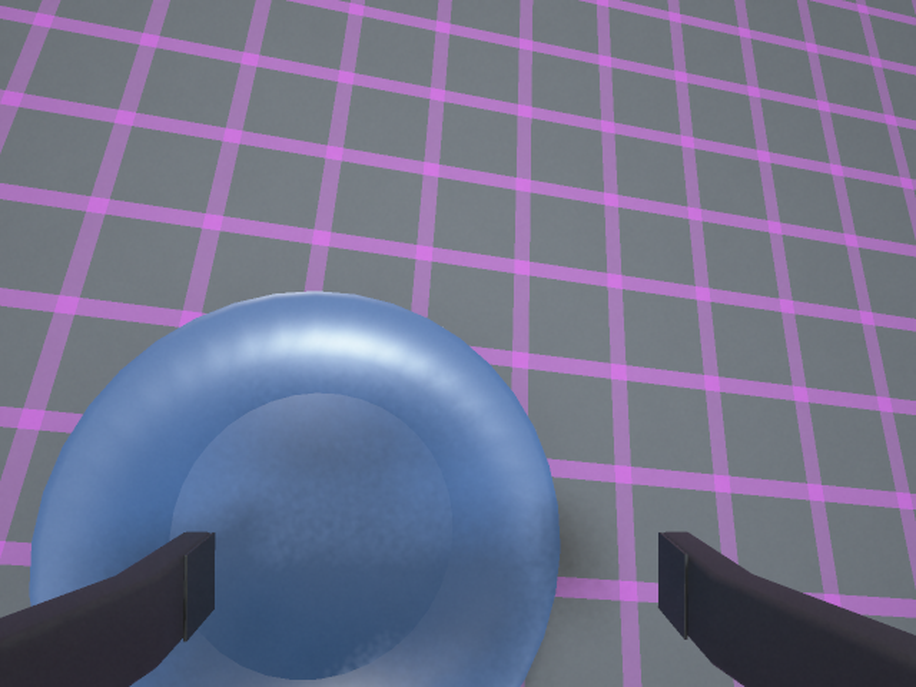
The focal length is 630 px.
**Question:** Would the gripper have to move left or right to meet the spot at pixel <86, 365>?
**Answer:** Left, as far as I can tell.

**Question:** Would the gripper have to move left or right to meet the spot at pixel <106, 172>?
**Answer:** Left, as far as I can tell.

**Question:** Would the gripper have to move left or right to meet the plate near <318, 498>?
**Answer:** Left, as far as I can tell.

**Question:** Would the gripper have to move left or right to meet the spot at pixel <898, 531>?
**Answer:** Right, as far as I can tell.

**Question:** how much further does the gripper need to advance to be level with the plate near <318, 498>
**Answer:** Approx. 9.4 cm.

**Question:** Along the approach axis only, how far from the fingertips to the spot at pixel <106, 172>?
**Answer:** About 13.2 cm along the axis.

